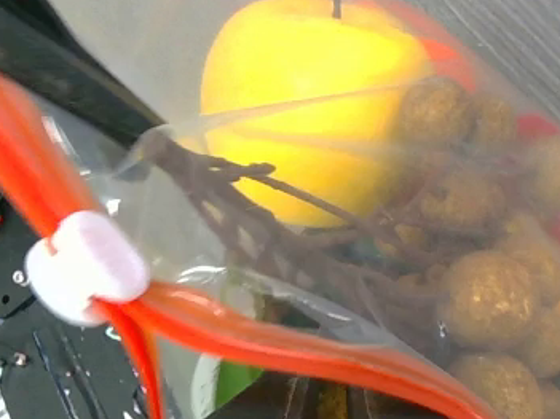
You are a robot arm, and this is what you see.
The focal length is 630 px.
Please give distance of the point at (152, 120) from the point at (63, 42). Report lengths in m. approximately 0.021 m
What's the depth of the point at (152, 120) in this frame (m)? approximately 0.130 m
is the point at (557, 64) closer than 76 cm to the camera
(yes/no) yes
